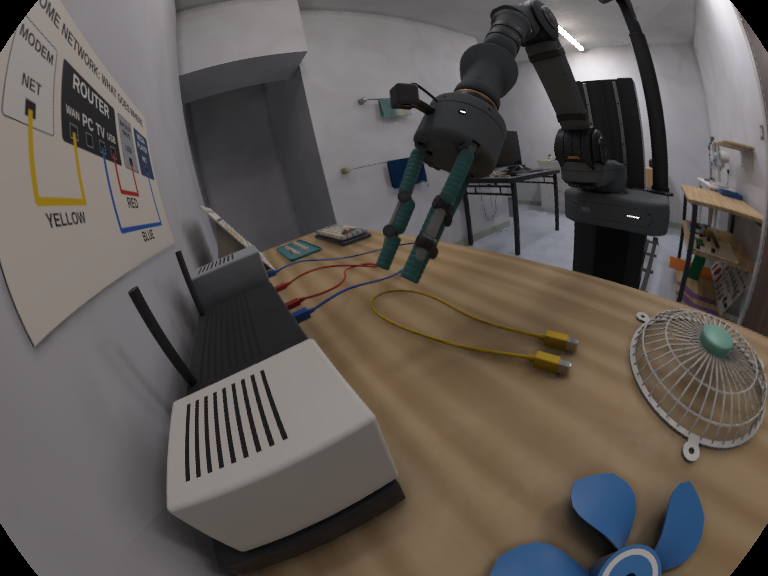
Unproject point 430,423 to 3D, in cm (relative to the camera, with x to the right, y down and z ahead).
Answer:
(4.2, 12.3, 22.4)

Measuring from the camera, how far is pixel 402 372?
29.5 cm

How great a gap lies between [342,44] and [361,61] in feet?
0.769

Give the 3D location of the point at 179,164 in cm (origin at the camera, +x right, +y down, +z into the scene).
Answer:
(-75.9, -45.8, 73.3)

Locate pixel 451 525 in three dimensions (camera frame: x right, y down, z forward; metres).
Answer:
(0.047, 0.165, 0.133)

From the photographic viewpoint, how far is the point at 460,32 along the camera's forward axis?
2104 millimetres

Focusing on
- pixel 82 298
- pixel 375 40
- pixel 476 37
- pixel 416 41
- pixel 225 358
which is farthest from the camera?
pixel 476 37

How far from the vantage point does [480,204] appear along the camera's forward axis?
290.6cm

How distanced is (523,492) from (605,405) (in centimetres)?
11.6

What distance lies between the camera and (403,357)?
1.047 ft

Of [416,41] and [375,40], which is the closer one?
[375,40]

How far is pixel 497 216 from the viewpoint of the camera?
3129 millimetres

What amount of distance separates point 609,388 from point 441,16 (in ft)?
10.780

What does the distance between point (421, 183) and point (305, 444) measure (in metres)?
2.553

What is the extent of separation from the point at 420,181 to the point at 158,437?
2.467 meters

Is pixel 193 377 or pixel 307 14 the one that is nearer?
pixel 193 377

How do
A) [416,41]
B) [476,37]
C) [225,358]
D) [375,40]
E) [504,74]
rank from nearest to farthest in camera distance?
1. [225,358]
2. [504,74]
3. [375,40]
4. [416,41]
5. [476,37]

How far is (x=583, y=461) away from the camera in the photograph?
0.141 m

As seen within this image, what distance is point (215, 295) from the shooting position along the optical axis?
0.378 metres

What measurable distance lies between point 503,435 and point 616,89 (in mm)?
889

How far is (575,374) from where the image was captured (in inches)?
8.71

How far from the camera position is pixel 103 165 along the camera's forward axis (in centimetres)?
16.8

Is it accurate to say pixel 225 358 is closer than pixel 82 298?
No
